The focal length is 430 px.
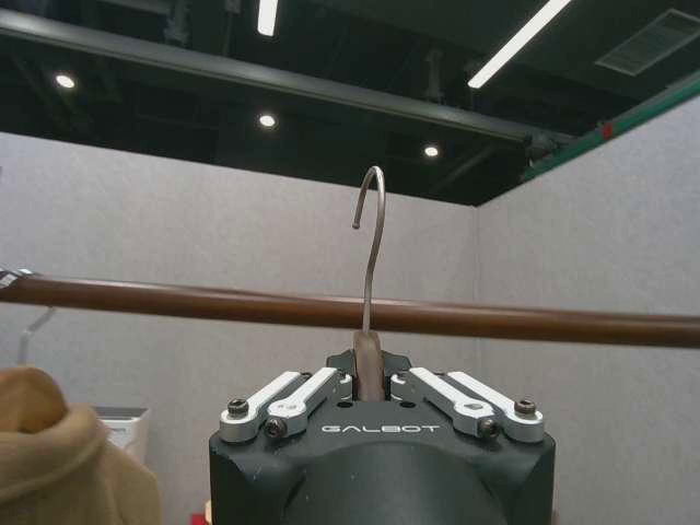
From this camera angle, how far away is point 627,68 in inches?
141.91

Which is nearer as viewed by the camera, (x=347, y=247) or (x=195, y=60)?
(x=347, y=247)

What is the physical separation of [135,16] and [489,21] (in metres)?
3.284

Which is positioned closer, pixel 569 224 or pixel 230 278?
pixel 569 224

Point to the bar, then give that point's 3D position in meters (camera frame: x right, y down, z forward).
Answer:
(329,310), at (-0.011, 0.031, 0.296)

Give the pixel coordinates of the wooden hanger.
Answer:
[371, 362]

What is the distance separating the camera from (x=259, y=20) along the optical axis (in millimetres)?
3257

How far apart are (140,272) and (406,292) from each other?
4.289ft

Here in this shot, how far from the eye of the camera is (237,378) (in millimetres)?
2011

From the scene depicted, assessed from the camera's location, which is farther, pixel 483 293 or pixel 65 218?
pixel 483 293

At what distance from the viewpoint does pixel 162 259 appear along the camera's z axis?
6.552 ft

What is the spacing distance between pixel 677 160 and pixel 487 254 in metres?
1.077

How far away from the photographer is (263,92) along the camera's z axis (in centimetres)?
474.6

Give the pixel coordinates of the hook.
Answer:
(378, 228)

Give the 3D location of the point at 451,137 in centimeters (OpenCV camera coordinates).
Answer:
(129.1, -157.0, 524.7)

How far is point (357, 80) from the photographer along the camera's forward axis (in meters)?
4.731

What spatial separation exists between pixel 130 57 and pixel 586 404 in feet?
12.911

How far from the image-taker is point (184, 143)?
15.726 ft

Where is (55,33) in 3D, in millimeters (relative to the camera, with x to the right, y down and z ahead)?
(-2243, -1791, 3279)

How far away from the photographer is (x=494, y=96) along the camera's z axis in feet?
14.521
